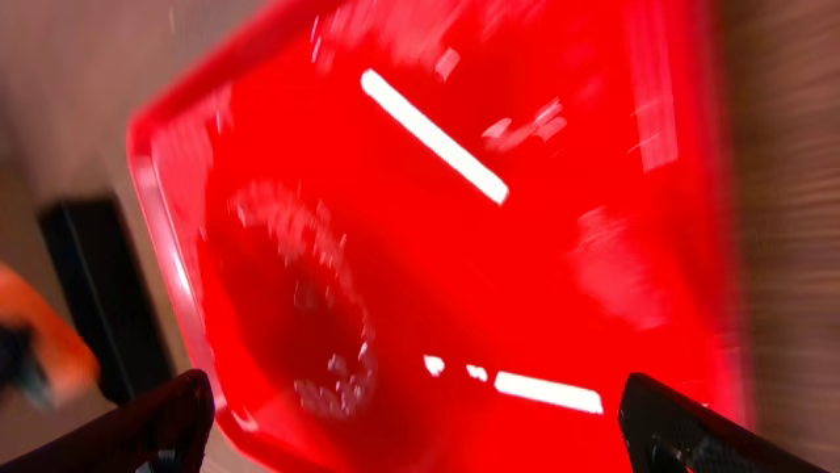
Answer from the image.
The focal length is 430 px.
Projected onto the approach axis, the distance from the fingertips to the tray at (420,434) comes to 0.094 metres.
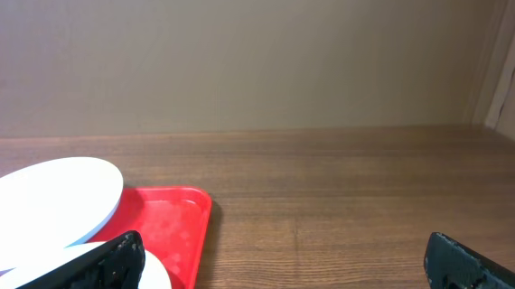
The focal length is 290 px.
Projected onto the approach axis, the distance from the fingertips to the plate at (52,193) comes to 0.256 metres.
